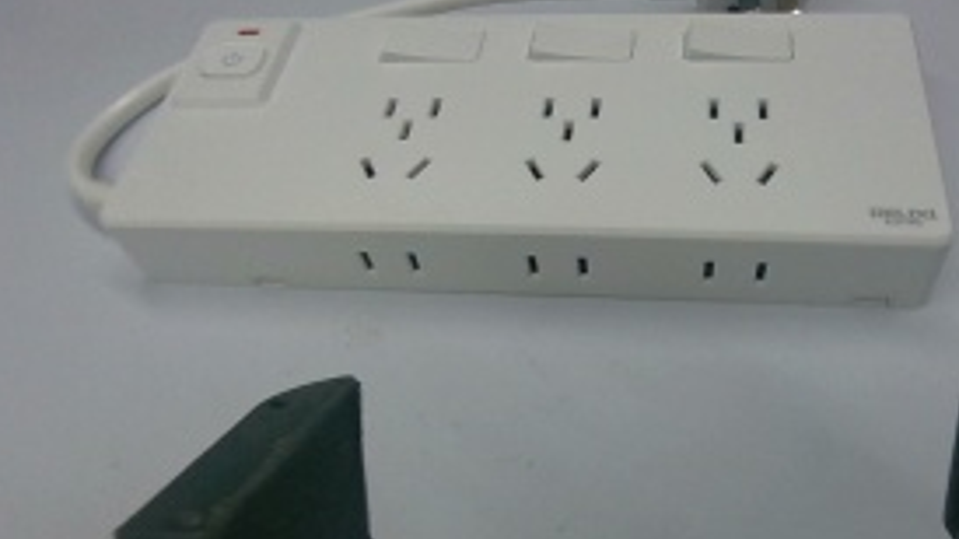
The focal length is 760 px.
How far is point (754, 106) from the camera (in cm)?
19.7
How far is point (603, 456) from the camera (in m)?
0.174
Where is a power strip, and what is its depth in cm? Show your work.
Location: (631, 155)
Edge pixels: (131, 159), (936, 159)
Size in the image = 936 - 131 = 805 px
Real size ~ 21.0 cm
Depth = focal length * real size / size in the image = 760 * 21.0 / 805 = 19.8 cm
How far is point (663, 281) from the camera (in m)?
0.191
